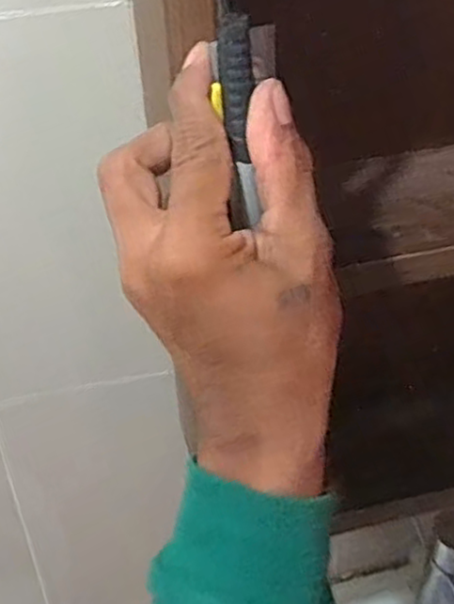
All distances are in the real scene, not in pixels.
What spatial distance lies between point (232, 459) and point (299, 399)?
3.7 cm

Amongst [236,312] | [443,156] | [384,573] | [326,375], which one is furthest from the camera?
[384,573]

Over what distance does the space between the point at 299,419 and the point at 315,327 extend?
0.037 meters

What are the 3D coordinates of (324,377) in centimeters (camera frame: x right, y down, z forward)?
(4.0, 3.0, 29.6)

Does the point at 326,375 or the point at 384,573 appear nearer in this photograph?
the point at 326,375

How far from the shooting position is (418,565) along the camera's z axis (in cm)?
78.0

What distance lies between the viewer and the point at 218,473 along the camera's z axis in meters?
0.301

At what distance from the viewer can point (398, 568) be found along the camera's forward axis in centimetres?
79.1

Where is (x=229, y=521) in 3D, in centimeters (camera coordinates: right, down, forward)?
(0.1, 8.9, 30.1)

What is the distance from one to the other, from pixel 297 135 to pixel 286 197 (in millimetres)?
25

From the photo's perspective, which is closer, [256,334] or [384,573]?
[256,334]

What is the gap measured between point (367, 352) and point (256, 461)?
0.976 ft

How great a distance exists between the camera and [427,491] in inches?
21.42

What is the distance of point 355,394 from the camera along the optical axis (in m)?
0.565

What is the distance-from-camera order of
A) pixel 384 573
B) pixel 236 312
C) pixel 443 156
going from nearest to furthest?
pixel 236 312 → pixel 443 156 → pixel 384 573

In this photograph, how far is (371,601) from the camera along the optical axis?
0.787m

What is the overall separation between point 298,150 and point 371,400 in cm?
32.9

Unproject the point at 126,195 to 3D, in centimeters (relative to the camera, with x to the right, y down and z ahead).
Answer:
(-4.2, -4.4, 28.7)

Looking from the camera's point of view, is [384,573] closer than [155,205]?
No

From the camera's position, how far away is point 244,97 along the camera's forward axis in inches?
10.97

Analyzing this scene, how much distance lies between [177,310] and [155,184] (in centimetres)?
5.8

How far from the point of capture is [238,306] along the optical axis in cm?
26.9

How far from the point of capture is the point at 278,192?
10.91 inches
